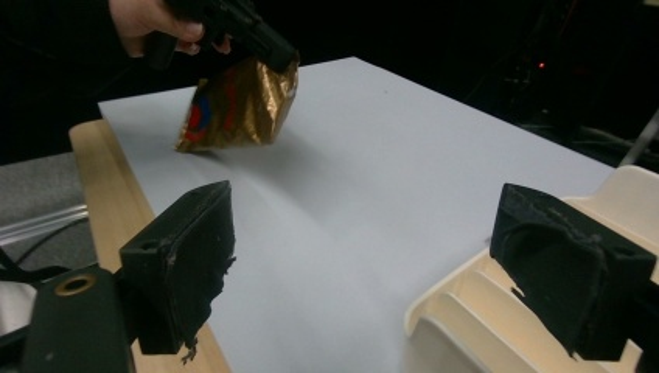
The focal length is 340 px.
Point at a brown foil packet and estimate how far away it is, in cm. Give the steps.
Position in the image: (243, 98)
Endpoints: (234, 66), (241, 144)
Span in pixels = √((241 - 234)² + (144 - 66)²) = 78 px
Physical span ≈ 8.2 cm
Distance = focal length × physical span / span in pixels = 340 × 8.2 / 78 = 35.7 cm
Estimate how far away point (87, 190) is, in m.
0.376
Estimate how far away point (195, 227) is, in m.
0.074
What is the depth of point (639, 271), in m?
0.055
